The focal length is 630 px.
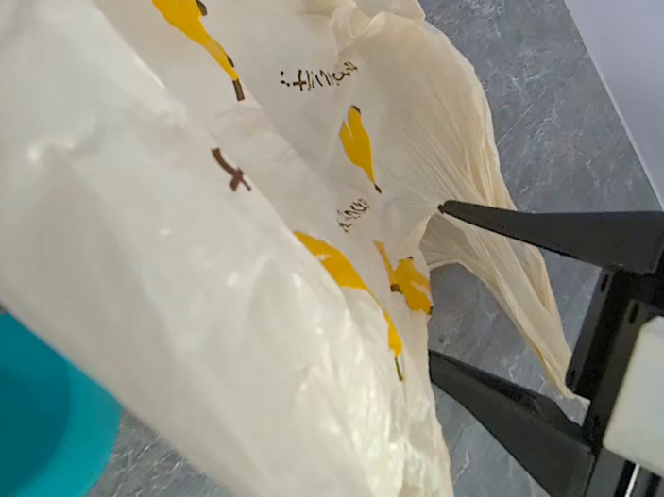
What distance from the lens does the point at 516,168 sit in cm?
48.6

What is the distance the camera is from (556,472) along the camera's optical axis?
219 mm

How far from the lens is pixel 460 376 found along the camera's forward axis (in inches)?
9.70

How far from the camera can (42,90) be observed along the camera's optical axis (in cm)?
7.7

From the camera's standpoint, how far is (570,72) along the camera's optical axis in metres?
0.56

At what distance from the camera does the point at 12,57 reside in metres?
0.08

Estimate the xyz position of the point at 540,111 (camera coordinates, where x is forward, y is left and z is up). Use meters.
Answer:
(0.523, -0.175, 0.108)

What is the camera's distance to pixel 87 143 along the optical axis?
7.7cm

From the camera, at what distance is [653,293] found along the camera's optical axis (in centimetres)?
22.5

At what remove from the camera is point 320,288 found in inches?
3.71

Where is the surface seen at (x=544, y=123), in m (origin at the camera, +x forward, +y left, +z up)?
(0.522, -0.177, 0.099)

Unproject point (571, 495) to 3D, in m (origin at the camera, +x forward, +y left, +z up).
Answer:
(0.215, -0.080, -0.077)
